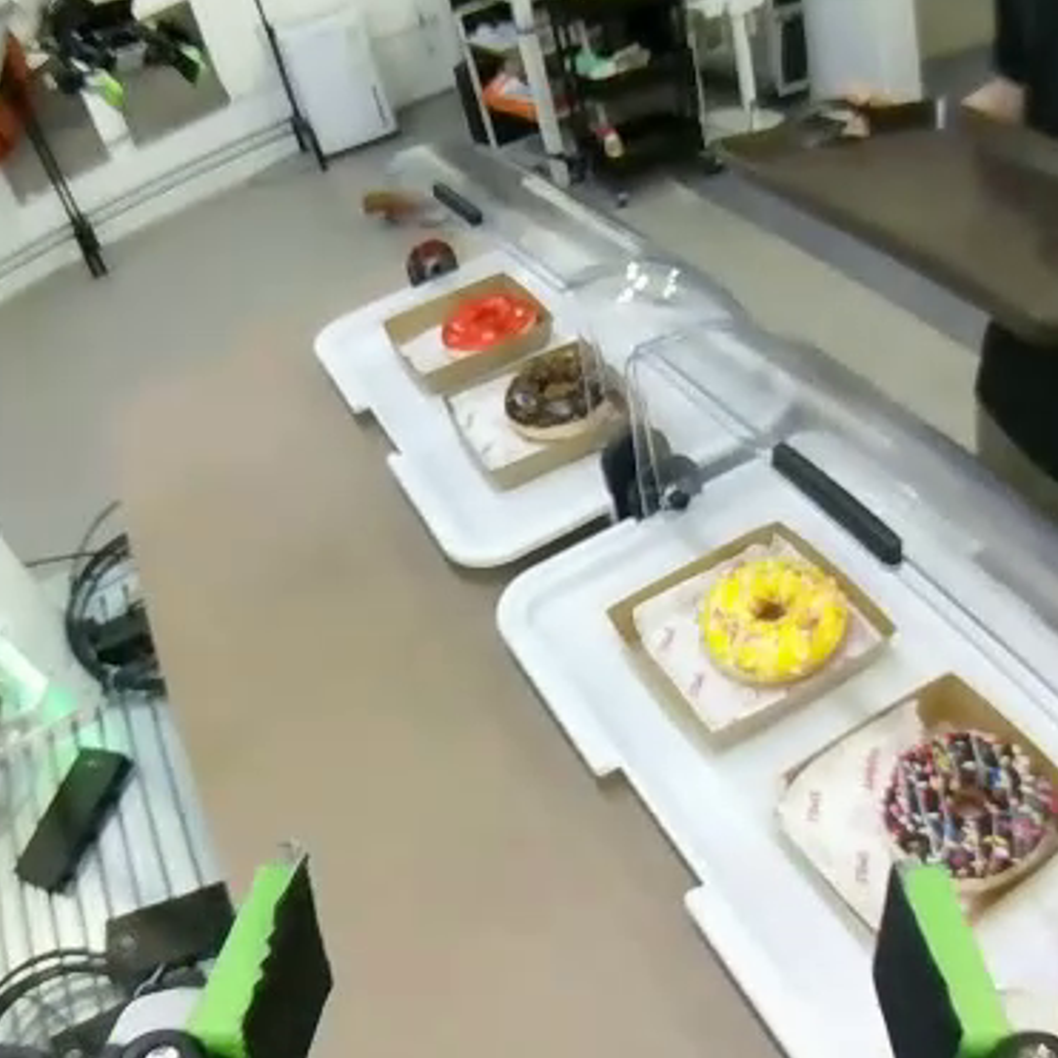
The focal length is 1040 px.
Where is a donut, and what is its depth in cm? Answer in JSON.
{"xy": [774, 614], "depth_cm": 67.2}
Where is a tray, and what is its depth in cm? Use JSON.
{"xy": [959, 221], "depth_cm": 67.7}
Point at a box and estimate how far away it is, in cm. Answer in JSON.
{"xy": [774, 700], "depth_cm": 63.4}
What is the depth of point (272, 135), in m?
3.89
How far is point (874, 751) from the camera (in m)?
0.58
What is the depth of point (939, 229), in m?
0.67
